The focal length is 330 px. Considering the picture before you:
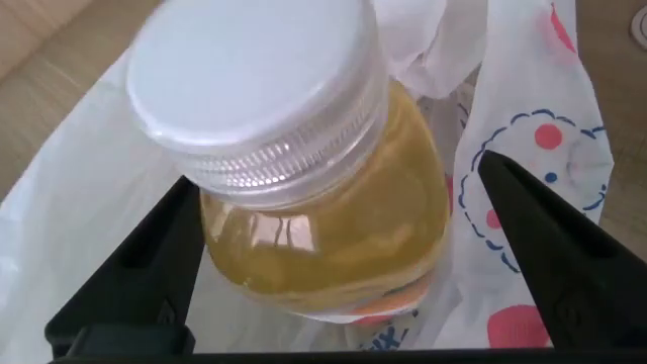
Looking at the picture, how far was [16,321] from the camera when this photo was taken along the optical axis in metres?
0.140

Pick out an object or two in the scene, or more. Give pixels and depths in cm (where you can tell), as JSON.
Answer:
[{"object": "bottle", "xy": [302, 202]}, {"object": "bag", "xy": [526, 131], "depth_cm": 15.3}]

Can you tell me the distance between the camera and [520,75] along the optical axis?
148 millimetres

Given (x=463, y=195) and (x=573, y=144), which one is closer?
(x=573, y=144)

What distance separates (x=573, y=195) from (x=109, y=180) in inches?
8.34

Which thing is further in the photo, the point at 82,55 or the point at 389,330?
the point at 82,55

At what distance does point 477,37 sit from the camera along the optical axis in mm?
188

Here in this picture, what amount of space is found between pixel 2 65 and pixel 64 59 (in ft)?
0.266

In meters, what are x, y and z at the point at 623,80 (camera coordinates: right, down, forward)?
(0.206, -0.069, 0.224)

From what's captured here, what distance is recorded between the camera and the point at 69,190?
14.9 cm

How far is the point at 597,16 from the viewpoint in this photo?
253mm

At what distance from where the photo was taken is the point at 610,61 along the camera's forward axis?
0.766 ft

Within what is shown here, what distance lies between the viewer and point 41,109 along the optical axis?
0.350 metres

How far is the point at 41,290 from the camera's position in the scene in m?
0.147

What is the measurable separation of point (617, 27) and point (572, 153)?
187 millimetres

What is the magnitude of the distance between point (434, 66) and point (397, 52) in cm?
2.7

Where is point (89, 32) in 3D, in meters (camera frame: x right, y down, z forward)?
(-0.288, -0.182, 0.402)
